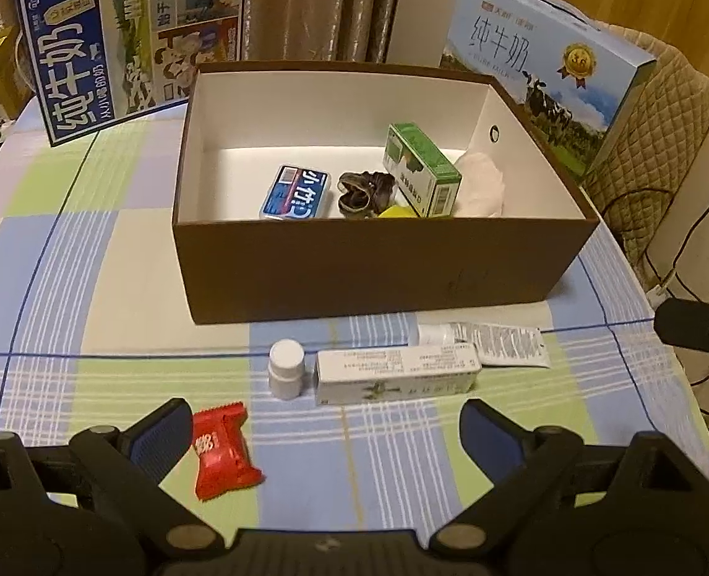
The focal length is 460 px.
Please report the distance between the lens and the brown open box at <376, 272>. (Unit: inches)
14.0in

From the camera, how far is the green carton at <422, 170>? (Unit: inches)
17.7in

What's the 3D distance the red candy wrapper at <223, 450> to the white tube at <487, 341>? (Unit: inches)
9.6in

What distance is the white pill bottle at <286, 369> from the camera at? (Unit: inches)
12.6in

From where the camera is, is the long pale carton at <396, 378> the more distant one compared to the red candy wrapper at <223, 450>? True or false?
true

Is the distance from the camera to the checked cloth at <91, 284> greater than the distance to the dark blue milk carton at <135, 34>? True or false?
false

Need depth of the white tube at <487, 341> from the camera. (Unit: inches)
15.8in

